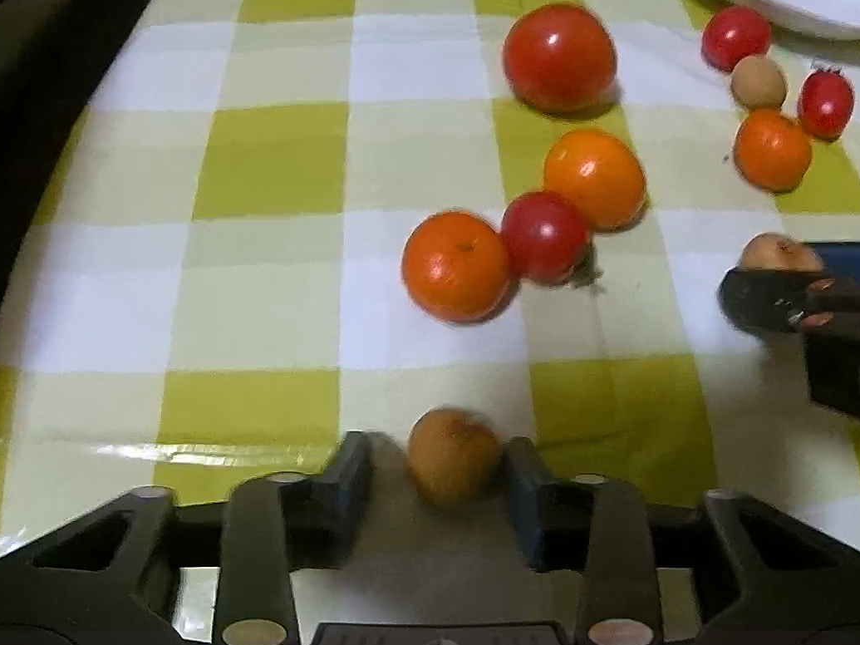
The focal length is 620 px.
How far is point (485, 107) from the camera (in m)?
0.239
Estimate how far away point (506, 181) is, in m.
0.221
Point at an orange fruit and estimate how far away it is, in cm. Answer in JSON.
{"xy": [592, 168], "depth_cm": 19.3}
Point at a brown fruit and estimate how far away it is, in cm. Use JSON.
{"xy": [454, 453], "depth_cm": 14.7}
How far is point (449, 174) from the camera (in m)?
0.221
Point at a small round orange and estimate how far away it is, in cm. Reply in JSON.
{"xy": [773, 153], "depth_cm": 21.0}
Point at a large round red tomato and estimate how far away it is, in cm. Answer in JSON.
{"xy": [560, 63], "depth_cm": 21.2}
